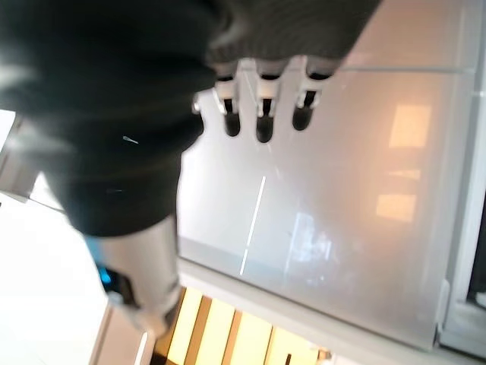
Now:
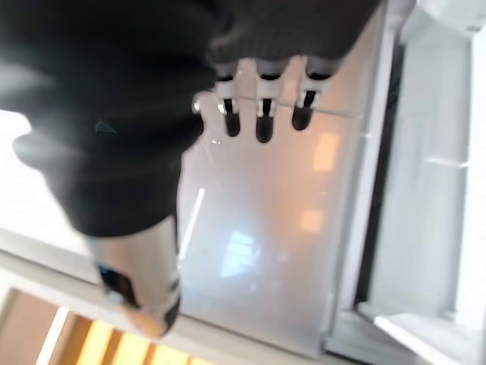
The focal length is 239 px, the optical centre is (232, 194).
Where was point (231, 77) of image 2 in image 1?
on the gripper
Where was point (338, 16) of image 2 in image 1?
on the gripper
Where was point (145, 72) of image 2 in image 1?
on the gripper
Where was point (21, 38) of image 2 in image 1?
on the gripper
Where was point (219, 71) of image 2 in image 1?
on the gripper
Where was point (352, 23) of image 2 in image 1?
on the gripper
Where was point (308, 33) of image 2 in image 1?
on the gripper
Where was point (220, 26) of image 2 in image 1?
on the gripper
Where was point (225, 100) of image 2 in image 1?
on the gripper
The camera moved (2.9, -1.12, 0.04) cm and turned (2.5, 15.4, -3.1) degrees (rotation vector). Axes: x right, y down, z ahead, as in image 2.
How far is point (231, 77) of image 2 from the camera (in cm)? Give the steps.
Same point in image 1: it moves with the camera, so can't triangulate
Depth: about 14.5 cm
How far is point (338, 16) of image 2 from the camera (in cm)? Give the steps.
Same point in image 1: it moves with the camera, so can't triangulate
Depth: about 6.4 cm
